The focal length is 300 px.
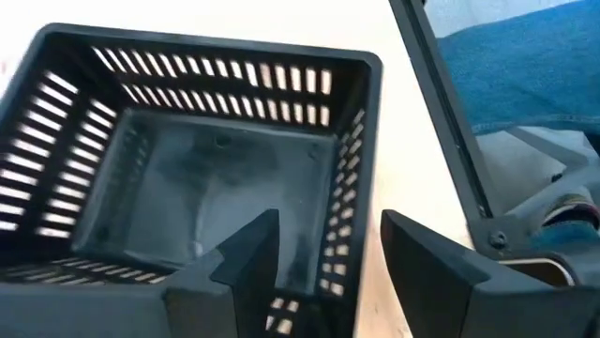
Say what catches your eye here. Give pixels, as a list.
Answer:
- end wall [346,253]

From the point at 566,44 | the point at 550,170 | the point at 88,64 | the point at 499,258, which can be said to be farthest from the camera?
the point at 550,170

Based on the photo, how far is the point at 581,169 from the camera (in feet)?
2.664

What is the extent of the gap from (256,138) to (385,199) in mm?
75

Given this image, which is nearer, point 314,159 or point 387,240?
point 387,240

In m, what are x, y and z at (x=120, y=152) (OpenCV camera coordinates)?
(-0.101, -0.011, 0.168)

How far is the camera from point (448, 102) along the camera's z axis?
166 millimetres

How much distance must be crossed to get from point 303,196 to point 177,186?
0.067 meters

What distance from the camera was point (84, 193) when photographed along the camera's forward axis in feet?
0.515

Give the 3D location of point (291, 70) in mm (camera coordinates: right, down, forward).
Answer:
(-5, -43, 128)

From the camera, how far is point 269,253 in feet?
0.286

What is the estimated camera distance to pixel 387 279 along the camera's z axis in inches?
5.57

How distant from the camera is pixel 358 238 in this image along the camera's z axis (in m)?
0.099

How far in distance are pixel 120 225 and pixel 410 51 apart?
0.611ft

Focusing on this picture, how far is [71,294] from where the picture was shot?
0.115 ft

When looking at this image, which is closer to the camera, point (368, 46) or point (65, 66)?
point (65, 66)

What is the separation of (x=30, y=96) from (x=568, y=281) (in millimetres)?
214

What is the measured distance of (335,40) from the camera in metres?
0.181
